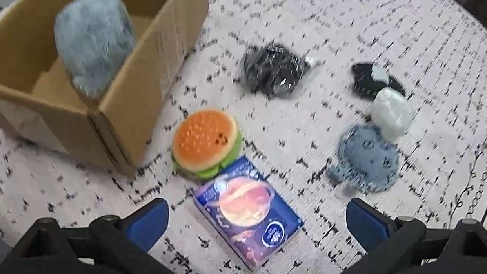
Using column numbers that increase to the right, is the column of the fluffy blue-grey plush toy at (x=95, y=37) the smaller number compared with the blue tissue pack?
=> Yes
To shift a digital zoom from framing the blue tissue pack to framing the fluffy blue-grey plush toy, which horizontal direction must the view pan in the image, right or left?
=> Left
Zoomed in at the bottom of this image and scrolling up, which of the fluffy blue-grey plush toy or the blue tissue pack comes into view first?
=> The blue tissue pack
